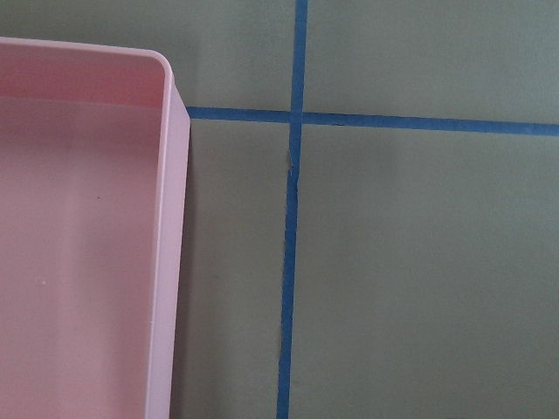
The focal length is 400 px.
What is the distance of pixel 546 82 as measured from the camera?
35.5cm

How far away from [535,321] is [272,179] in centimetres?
26.3

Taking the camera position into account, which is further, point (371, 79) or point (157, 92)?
point (371, 79)

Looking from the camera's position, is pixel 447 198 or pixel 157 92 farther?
pixel 447 198

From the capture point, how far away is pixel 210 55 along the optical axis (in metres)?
0.348

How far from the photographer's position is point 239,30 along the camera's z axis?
34.9cm

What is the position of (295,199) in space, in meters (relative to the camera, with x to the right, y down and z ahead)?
(0.013, -0.008, 0.350)

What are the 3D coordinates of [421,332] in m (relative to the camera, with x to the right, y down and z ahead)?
(0.123, 0.108, 0.352)

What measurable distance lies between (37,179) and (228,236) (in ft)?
0.554

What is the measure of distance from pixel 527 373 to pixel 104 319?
37.0cm

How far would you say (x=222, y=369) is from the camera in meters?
0.348

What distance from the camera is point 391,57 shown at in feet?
1.156

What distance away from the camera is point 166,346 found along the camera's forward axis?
30.4 cm

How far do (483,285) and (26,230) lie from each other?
39.6cm

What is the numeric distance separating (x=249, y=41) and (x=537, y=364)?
37.9 centimetres

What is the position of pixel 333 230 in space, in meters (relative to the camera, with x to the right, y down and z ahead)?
(0.046, 0.019, 0.351)

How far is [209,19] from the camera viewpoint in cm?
34.8

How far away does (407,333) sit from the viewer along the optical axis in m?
0.352

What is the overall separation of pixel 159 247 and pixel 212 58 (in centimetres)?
18.4

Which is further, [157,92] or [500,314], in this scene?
[500,314]

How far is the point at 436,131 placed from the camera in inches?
13.90
